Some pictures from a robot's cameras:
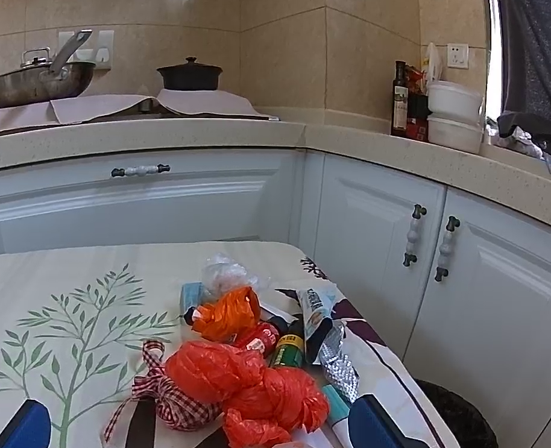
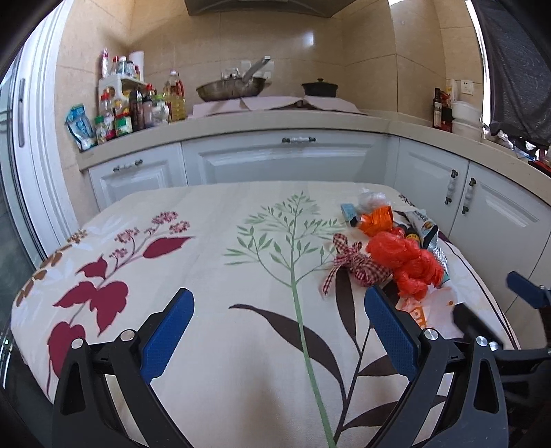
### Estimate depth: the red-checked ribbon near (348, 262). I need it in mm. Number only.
223

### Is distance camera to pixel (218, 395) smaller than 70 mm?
no

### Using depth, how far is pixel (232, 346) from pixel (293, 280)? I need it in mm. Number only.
96

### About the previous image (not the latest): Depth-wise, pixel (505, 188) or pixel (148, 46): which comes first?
pixel (505, 188)

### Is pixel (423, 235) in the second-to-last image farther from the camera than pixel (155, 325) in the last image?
yes

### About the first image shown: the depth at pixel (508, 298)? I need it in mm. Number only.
513

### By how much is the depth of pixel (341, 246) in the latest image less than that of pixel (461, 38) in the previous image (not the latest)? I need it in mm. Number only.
764

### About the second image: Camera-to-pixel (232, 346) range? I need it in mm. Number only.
153

